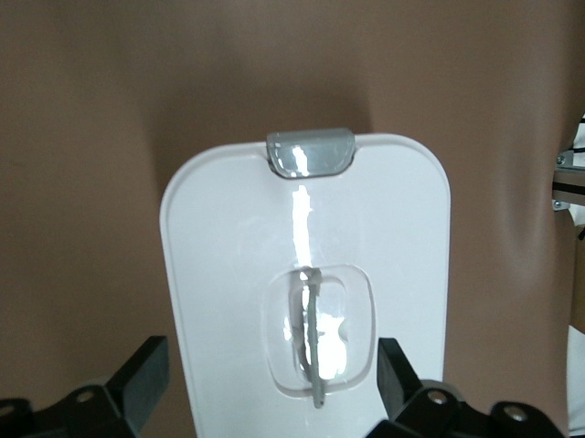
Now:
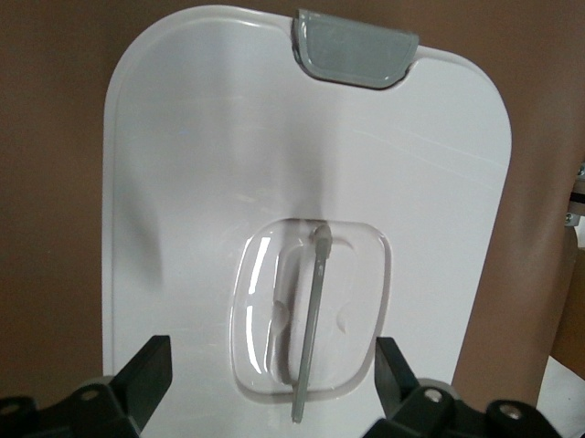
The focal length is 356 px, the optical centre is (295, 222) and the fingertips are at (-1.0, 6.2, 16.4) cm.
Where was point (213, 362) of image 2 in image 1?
[257, 372]
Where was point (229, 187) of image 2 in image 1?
[245, 259]
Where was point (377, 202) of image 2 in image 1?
[351, 247]
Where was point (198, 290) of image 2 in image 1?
[238, 327]
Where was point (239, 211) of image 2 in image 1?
[255, 273]
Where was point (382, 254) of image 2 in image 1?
[365, 281]
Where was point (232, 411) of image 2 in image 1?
[275, 404]
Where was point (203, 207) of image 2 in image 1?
[231, 274]
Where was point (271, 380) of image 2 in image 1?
[300, 380]
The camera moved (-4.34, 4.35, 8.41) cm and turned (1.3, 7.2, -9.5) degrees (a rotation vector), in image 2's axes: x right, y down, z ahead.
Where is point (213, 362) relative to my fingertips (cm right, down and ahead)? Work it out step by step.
Same point in image 1: (257, 372)
Lens distortion: small
Without the rotation = (257, 372) rotated by (-1.3, -7.2, 9.5) degrees = (184, 373)
Shift in x = 184 - 213 = -29 px
Pixels from centre = 184 - 295 = -111 px
Depth = (focal length × move right - pixels from centre × move ahead) / shift = (356 × (-4.34) - (-111) × 8.41) / (-29) = (-1545.04 - (-933.51)) / (-29) = -611.53 / (-29) = 21.1 cm
Right of the camera = (x - centre x) × depth / focal length = (213 - 295) × 21.1 / 356 = -4.9 cm
Down from the camera = (y - centre y) × depth / focal length = (362 - 222) × 21.1 / 356 = 8.3 cm
From the fingertips = (right, down, depth) - fingertips = (-4.9, 8.3, 21.1) - (-1.0, 6.2, 16.4) = (-3.9, 2.1, 4.7) cm
Between the fingers? no
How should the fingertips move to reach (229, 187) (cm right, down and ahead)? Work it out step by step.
Same point in image 1: (245, 259)
Lens distortion: small
Without the rotation = (245, 259) rotated by (-1.3, -7.2, 9.5) degrees = (192, 255)
Shift in y = 255 - 187 = 68 px
Pixels from centre = 255 - 222 = 33 px
Depth = (focal length × move down - pixels from centre × move ahead) / shift = (356 × 4.35 - 33 × 8.41) / 68 = (1548.6 - 277.53) / 68 = 1271.07 / 68 = 18.7 cm
Right of the camera = (x - centre x) × depth / focal length = (229 - 295) × 18.7 / 356 = -3.5 cm
Down from the camera = (y - centre y) × depth / focal length = (187 - 222) × 18.7 / 356 = -1.8 cm
From the fingertips = (right, down, depth) - fingertips = (-3.5, -1.8, 18.7) - (-1.0, 6.2, 16.4) = (-2.5, -8.0, 2.3) cm
Between the fingers? no
